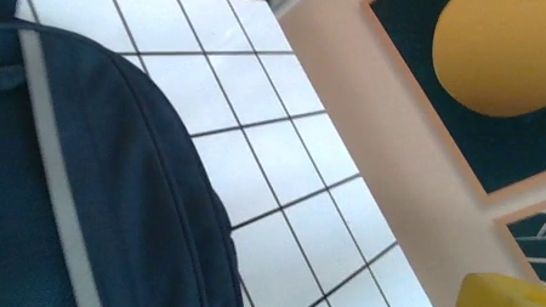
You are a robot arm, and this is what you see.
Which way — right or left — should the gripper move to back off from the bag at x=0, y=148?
Right.
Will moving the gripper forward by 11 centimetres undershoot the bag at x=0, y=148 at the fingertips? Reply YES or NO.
YES.
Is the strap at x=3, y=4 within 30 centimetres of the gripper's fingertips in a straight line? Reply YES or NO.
NO.
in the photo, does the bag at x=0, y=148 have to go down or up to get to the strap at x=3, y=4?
Up.
